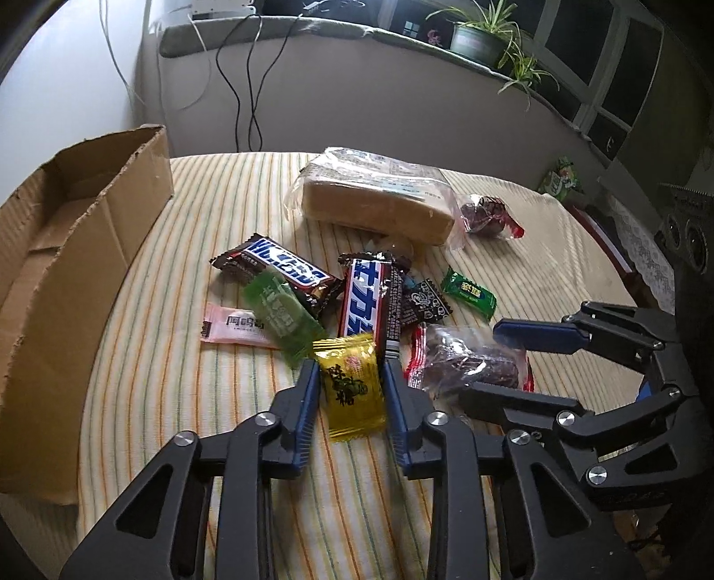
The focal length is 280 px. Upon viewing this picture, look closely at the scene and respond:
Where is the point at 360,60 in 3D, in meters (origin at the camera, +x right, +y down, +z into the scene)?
(0.017, -0.487, 0.409)

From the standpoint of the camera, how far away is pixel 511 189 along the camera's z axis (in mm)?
348

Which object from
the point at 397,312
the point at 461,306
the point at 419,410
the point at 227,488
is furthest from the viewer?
the point at 461,306

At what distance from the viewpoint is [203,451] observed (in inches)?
2.55

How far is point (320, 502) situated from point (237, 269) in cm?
12.7

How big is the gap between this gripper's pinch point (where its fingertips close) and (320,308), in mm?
34

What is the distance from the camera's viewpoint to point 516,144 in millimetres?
623

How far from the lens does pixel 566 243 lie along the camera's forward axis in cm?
30.3

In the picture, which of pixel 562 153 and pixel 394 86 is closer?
pixel 394 86

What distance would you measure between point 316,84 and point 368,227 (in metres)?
0.474

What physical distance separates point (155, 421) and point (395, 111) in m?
0.670

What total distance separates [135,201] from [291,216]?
0.119m

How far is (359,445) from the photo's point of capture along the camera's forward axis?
0.366 feet

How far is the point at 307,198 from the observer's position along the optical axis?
0.567 ft

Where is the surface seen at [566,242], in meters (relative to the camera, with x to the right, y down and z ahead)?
(0.313, -0.079, 0.306)

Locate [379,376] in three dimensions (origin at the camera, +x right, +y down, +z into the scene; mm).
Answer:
(12, 36, 120)

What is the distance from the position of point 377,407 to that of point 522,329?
0.094 metres

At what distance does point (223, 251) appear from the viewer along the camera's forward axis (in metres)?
0.167

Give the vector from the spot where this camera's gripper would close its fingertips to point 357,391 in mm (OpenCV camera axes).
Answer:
(3, 6, -15)

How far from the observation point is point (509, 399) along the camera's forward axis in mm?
94

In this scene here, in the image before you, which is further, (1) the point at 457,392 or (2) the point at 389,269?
(2) the point at 389,269

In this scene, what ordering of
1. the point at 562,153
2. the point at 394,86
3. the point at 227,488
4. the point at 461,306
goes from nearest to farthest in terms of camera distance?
the point at 227,488 < the point at 461,306 < the point at 394,86 < the point at 562,153

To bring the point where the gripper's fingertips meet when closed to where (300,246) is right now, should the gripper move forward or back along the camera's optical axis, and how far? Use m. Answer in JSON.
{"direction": "forward", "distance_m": 0.054}

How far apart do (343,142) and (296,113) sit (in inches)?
5.20

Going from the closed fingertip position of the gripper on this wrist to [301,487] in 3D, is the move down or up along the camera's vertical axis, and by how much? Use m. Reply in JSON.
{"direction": "down", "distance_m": 0.046}

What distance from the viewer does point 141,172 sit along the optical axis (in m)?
0.128

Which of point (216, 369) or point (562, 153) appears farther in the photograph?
point (562, 153)
